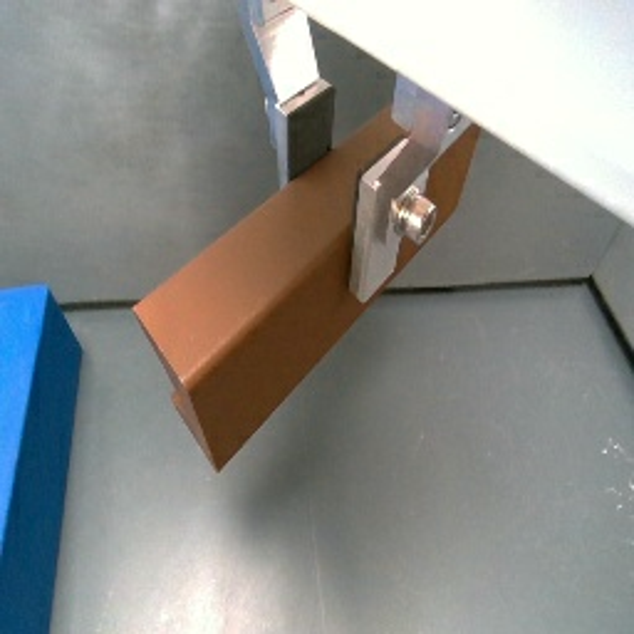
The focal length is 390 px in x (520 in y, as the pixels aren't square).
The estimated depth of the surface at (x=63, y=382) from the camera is 23 centimeters.
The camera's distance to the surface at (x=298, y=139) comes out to 15 centimeters.
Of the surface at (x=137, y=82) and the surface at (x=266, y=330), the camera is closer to the surface at (x=266, y=330).
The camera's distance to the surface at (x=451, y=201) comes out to 21 centimeters.
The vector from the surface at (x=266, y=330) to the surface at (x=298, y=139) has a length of 6 centimeters.
